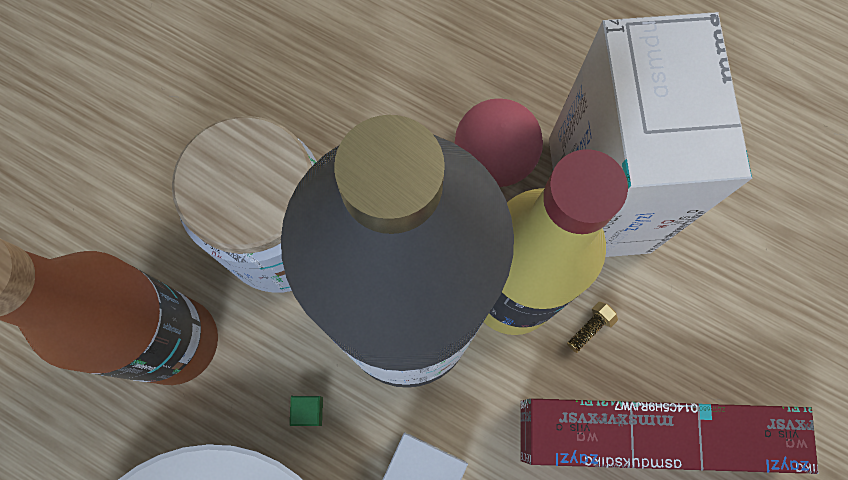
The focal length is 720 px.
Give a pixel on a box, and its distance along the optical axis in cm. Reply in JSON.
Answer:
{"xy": [658, 123], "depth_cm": 36.1}

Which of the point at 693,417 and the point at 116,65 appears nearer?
the point at 693,417

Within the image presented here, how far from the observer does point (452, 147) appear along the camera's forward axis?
27.1 centimetres

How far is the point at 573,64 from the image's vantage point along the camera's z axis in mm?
548

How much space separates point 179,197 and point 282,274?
8.3cm

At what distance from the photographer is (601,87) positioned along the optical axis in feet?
1.271

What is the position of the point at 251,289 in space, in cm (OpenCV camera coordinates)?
(-12.0, 3.4, 50.3)

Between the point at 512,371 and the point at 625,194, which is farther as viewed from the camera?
the point at 512,371

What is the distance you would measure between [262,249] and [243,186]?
0.118 ft

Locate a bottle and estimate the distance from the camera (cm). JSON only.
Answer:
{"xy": [558, 240], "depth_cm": 30.9}

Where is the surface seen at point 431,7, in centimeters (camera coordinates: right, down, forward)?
(0.6, -18.0, 55.9)

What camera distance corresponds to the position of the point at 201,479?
0.455m

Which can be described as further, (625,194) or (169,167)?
(169,167)

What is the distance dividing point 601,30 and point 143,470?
0.362 metres

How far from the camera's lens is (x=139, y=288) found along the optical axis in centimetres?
36.1

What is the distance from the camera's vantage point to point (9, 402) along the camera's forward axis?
1.584ft

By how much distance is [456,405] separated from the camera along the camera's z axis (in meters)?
0.485

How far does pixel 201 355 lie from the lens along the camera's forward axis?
1.528ft

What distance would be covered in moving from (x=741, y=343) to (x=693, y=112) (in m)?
0.207
